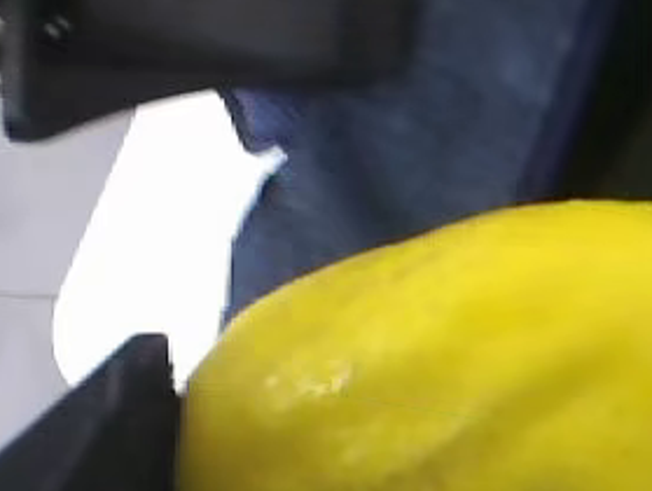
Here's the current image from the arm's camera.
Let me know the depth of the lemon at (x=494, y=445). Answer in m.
The depth is 0.101 m.

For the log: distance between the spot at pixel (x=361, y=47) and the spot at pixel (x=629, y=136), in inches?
Around 2.0 in.

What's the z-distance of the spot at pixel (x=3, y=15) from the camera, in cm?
That's 18.9 cm.

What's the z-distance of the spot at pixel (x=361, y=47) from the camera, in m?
0.189 m, roughly.

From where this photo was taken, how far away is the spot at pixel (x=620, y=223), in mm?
The depth is 110 mm.

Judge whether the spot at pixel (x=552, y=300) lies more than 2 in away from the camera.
yes

